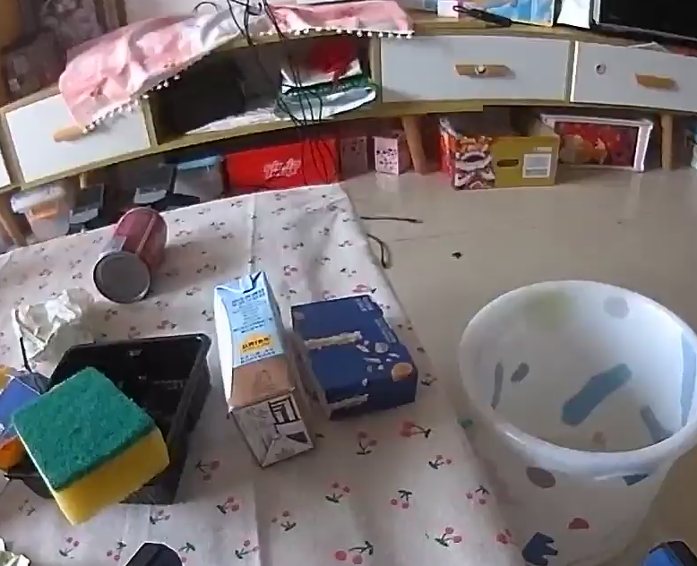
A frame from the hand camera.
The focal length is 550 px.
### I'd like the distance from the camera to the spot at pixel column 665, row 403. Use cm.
38.7

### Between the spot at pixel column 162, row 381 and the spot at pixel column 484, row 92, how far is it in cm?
115.3

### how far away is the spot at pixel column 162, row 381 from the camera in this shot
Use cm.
35.0

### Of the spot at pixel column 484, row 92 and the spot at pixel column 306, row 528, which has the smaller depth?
spot at pixel column 306, row 528

